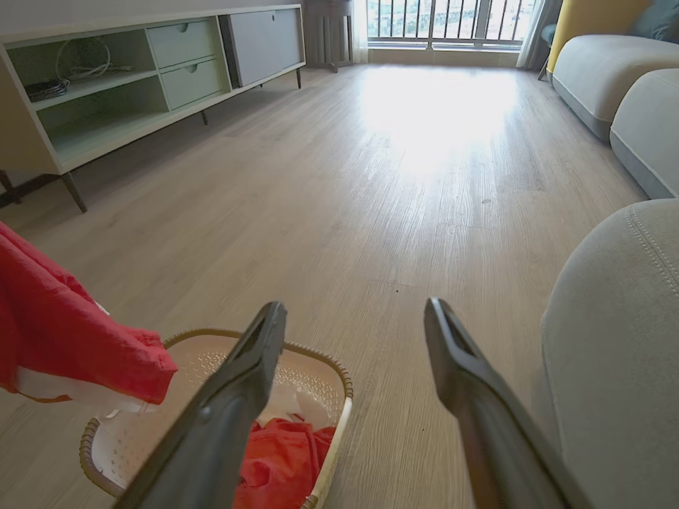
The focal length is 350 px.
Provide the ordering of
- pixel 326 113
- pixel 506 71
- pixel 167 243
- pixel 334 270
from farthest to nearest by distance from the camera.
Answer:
pixel 506 71, pixel 326 113, pixel 167 243, pixel 334 270

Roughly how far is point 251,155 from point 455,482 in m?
1.429

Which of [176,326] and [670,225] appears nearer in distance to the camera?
[670,225]

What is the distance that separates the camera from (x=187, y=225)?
1.101 m

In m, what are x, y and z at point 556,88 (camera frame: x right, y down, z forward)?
(1.402, -1.078, 2.191)

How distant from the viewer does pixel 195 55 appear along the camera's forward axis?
1.540 metres

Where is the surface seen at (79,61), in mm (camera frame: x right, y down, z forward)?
(-972, -724, 1304)

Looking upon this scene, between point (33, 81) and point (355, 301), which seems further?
point (33, 81)

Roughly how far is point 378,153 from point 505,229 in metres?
0.711

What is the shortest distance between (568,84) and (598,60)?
1.210 feet

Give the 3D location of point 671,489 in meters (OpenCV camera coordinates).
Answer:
(0.234, 0.166, 0.228)

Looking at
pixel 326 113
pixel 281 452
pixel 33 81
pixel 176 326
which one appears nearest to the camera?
pixel 281 452

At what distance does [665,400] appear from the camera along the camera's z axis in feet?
0.849

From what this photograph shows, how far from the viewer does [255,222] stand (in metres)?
1.102

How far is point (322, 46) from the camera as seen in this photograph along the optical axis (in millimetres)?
3173

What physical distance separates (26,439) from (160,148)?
1.433 m

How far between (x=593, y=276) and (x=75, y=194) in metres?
1.403

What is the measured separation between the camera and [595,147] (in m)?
1.469

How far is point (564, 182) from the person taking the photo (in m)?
1.218

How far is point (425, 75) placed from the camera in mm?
2901

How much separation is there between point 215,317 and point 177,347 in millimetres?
284

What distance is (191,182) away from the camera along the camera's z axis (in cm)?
136.0

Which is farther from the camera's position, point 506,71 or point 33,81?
point 506,71
